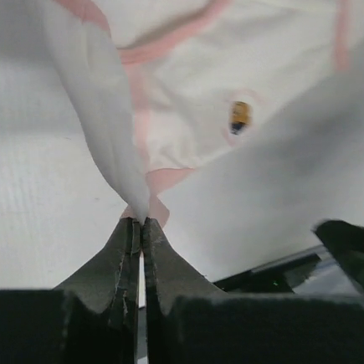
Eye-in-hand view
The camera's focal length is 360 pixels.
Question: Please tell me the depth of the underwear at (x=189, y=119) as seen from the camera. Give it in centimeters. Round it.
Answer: About 24 cm

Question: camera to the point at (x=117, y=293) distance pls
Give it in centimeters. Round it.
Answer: About 7 cm

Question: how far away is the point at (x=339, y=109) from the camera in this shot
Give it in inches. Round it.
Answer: About 13 in

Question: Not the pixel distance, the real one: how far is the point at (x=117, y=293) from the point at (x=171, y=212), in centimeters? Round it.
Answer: About 23 cm

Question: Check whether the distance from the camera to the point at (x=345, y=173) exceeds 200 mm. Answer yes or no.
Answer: Yes

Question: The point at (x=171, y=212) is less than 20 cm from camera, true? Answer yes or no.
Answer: No

